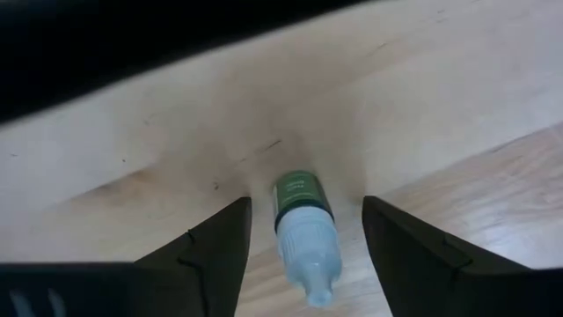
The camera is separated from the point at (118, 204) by 4.4 inches.
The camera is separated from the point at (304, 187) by 3.8 inches.
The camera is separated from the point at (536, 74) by 3.9 inches.
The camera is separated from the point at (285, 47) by 3.6 inches.
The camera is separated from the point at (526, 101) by 4.0 inches.
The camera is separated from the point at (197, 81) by 3.7 inches.
